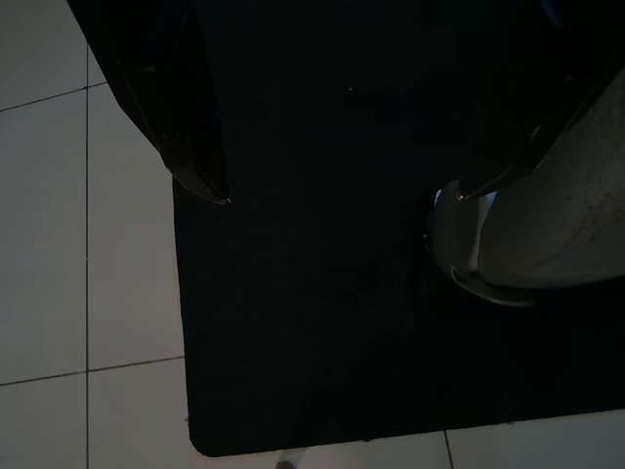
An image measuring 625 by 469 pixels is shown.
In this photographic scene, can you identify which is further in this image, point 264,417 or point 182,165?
point 264,417

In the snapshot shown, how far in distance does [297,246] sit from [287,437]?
9.21 inches

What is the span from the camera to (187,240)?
0.538m

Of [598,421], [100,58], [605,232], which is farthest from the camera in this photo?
[598,421]

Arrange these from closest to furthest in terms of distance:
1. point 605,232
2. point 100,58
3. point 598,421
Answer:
point 100,58 < point 605,232 < point 598,421

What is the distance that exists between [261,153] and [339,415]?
36.0 centimetres

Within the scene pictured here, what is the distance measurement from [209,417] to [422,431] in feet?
0.852

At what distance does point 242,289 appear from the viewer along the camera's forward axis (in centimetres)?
51.4

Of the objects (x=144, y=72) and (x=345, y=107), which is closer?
(x=144, y=72)

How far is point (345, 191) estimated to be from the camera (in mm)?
519

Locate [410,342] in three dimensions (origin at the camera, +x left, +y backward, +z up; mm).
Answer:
(-117, -463, -121)

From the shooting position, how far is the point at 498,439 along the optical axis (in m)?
0.426

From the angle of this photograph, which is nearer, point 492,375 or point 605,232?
point 605,232

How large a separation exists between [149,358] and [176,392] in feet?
0.204

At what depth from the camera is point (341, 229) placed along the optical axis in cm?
50.8

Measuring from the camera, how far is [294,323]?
491mm

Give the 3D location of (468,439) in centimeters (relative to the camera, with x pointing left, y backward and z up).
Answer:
(-17.5, -43.2, -22.3)

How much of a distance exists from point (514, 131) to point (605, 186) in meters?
0.056

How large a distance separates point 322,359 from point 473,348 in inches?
7.01

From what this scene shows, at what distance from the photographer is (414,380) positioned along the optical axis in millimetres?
454

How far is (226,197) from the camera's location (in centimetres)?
10.4

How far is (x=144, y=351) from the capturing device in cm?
53.9

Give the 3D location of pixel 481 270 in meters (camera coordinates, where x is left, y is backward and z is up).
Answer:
(-0.114, -0.260, -0.019)
